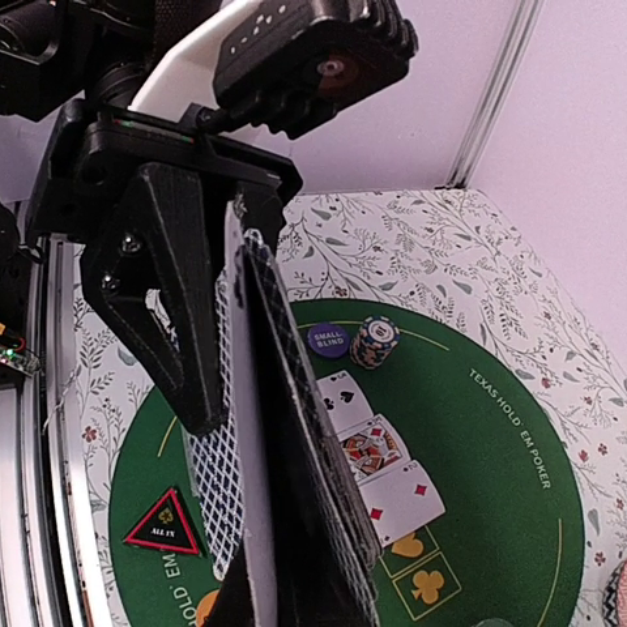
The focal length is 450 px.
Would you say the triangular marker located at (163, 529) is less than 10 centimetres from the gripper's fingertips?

no

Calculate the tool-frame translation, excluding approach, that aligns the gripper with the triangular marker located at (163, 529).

8.7 centimetres left; 21.6 centimetres down

